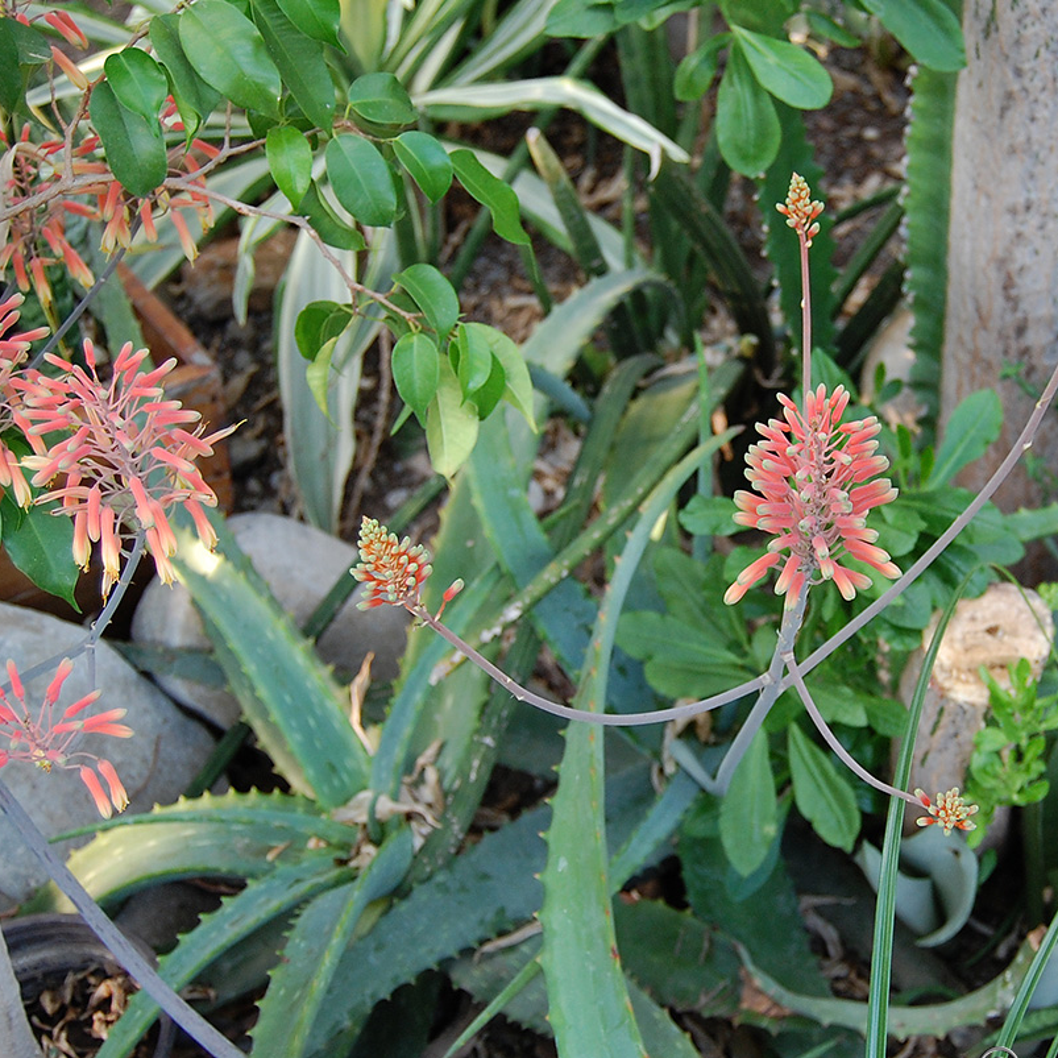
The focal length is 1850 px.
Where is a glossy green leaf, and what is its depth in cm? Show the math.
Position in the image: (750, 809)
Endpoints: (743, 876), (759, 731)
Size in the image = √((759 − 743)² + (876 − 731)²) = 146 px
True size ≈ 7.9 cm
Distance = focal length × true size / size in the image = 1850 × 7.9 / 146 = 100.1 cm
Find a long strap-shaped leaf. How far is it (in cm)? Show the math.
Position in the image: (272, 672)
Endpoints: (185, 525), (348, 799)
Size in the image = √((348 − 185)² + (799 − 525)²) = 319 px
True size ≈ 19.4 cm
Distance = focal length × true size / size in the image = 1850 × 19.4 / 319 = 112.5 cm
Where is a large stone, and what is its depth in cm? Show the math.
Position in the image: (297, 590)
Endpoints: (131, 630), (405, 612)
Size in the image = √((405 − 131)² + (630 − 612)²) = 275 px
True size ≈ 20.3 cm
Distance = focal length × true size / size in the image = 1850 × 20.3 / 275 = 136.6 cm
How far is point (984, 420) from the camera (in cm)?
105.3
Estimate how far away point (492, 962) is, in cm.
107.3
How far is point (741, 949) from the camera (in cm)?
108.0
